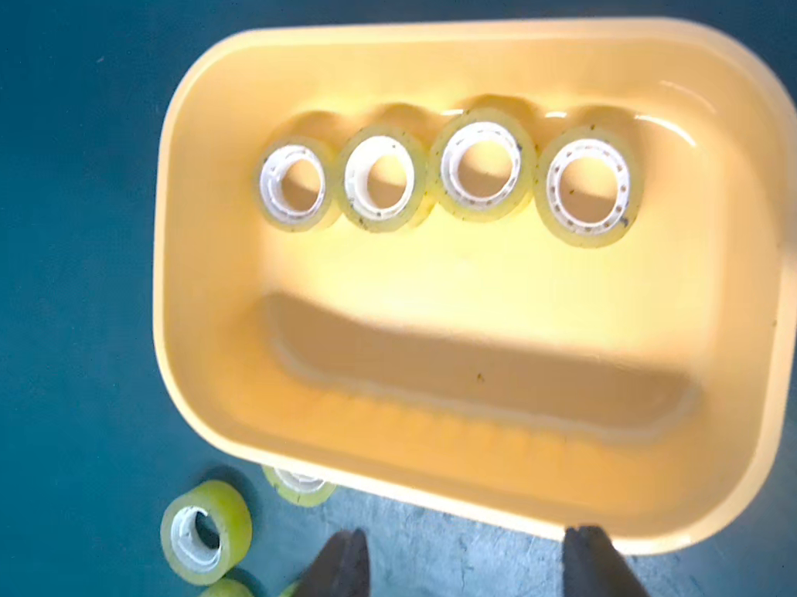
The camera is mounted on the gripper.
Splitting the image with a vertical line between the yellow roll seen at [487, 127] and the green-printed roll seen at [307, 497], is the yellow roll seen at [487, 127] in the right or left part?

Right.

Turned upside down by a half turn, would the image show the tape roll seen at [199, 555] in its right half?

Yes.

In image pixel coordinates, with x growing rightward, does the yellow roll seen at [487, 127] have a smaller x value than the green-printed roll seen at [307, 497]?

No.

